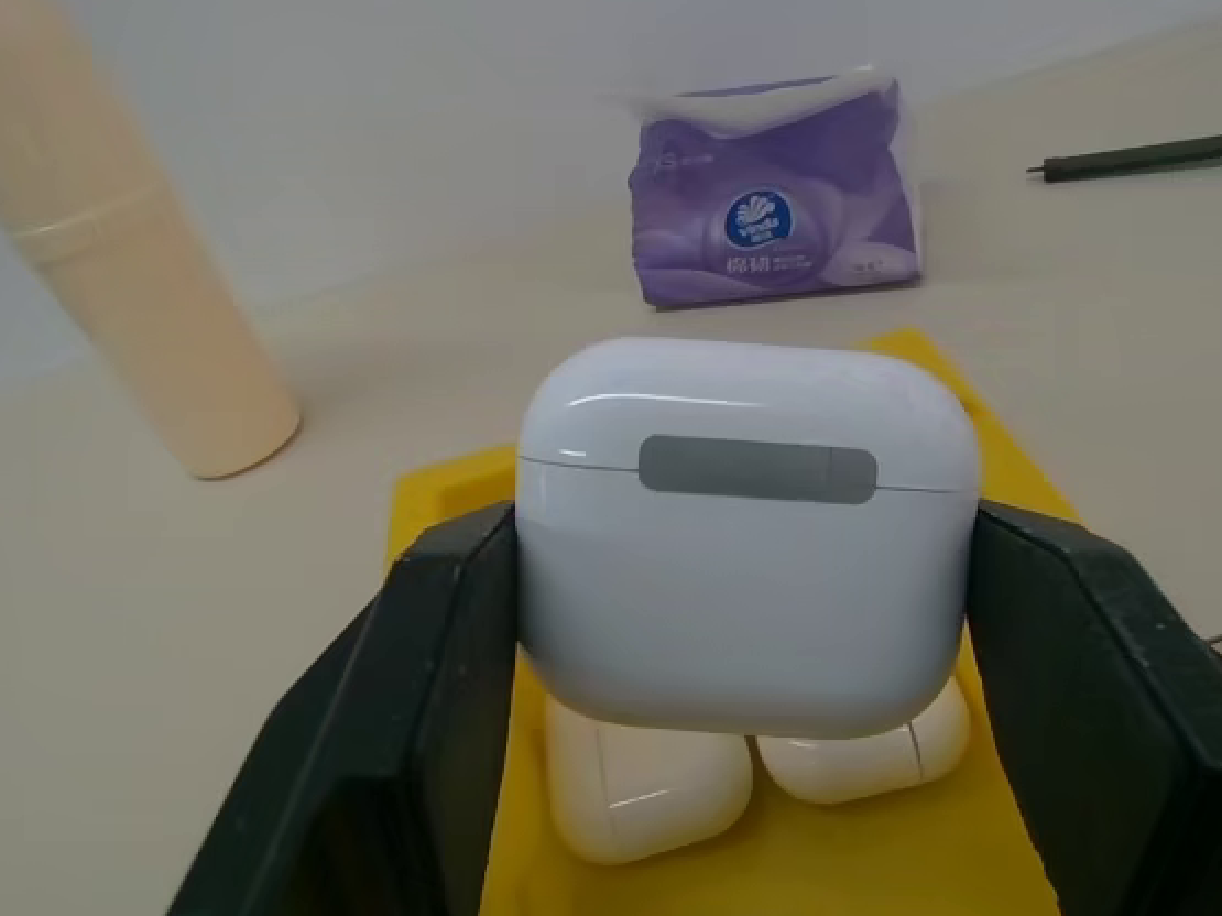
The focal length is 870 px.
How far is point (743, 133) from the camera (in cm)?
31.7
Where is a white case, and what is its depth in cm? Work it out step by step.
Pixel: (747, 516)
Opposite edges: (519, 523), (967, 555)
Span in pixels = √((967 − 519)² + (555 − 523)²) = 449 px
Actual span ≈ 4.7 cm
Distance = focal length × actual span / span in pixels = 870 × 4.7 / 449 = 9.1 cm
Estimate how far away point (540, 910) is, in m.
0.150
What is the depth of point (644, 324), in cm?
36.1
